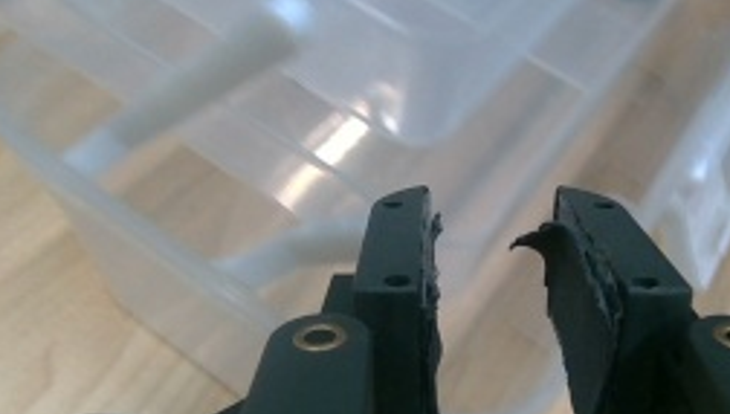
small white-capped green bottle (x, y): no small white-capped green bottle in this image
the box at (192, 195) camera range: 30.4 cm
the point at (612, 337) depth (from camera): 7.8 cm
